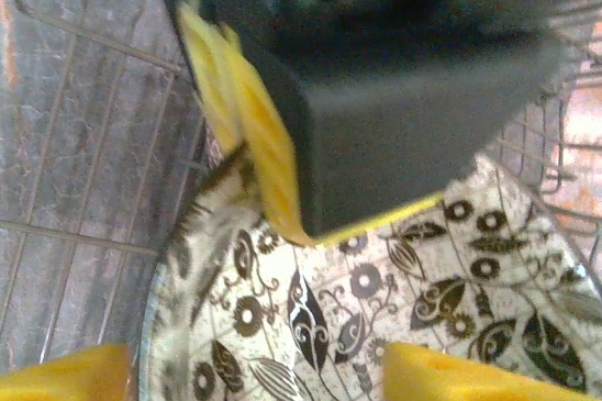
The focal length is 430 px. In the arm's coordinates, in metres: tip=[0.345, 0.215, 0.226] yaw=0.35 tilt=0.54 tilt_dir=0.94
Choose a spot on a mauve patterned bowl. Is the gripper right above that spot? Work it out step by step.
Mauve patterned bowl: pixel (452, 271)
Going straight down, the gripper lands at: (111, 208)
Offset right in the picture: about 0.069 m
Offset up in the picture: about 0.009 m, ignoring height (the point only appears below the landing spot because of the viewpoint)
Picture right, in the arm's axes = (cos(yaw), sin(yaw)) = (cos(0.35), sin(0.35)) = (0.939, 0.343)
Picture up, in the arm's axes = (-sin(yaw), cos(yaw)) = (-0.343, 0.939)
Move = offset right * picture right + offset up * picture up = 0.069 * (0.939, 0.343) + 0.009 * (-0.343, 0.939) = (0.062, 0.032) m
New position = tip + move = (0.345, 0.215) + (0.062, 0.032) = (0.407, 0.247) m
Distance to move = sqrt(0.062^2 + 0.032^2) = 0.070 m
Lined up (within 0.02 m)? 0.070 >= 0.02, so no
